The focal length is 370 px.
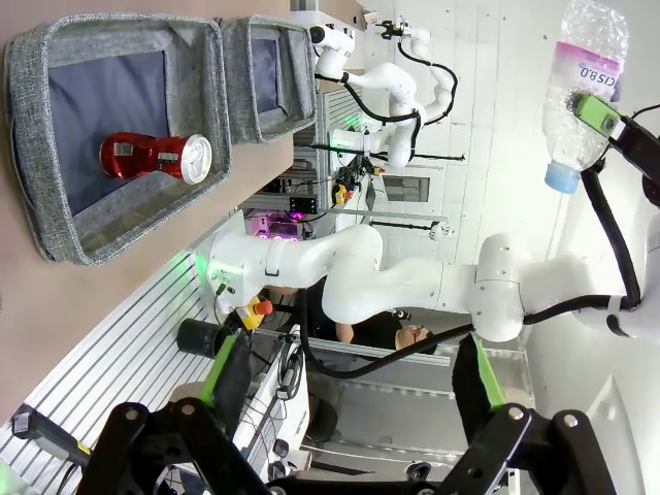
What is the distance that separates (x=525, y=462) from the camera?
0.289ft

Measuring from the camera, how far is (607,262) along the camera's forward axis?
7.295 feet

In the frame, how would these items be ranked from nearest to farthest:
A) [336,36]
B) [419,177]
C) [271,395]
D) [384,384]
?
[271,395]
[336,36]
[419,177]
[384,384]

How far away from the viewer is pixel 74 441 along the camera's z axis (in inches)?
16.79

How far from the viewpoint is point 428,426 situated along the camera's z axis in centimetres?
293.0

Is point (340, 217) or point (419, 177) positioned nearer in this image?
point (340, 217)

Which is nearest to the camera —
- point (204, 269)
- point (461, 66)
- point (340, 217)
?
point (204, 269)

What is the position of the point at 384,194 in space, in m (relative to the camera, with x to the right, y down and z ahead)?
(0.399, -0.476, 3.049)

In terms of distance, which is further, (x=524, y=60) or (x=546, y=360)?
(x=546, y=360)

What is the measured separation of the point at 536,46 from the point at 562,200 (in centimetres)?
146.0

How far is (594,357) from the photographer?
2228 mm

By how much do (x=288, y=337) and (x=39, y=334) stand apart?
92.4cm

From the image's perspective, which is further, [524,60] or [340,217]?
[524,60]

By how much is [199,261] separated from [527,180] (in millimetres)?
3202

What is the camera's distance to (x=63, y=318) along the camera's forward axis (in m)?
0.322

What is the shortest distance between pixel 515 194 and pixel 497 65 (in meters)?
1.207

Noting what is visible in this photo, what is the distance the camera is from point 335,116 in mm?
1918

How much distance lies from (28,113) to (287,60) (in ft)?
2.089

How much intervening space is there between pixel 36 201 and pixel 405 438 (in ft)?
10.432

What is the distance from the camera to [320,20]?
4.751 feet

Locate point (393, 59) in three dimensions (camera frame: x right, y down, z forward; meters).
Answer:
(0.517, -1.728, 3.028)

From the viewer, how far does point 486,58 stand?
2.793 meters

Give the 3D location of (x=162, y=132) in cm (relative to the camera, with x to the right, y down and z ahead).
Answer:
(-23.2, -16.0, 44.7)
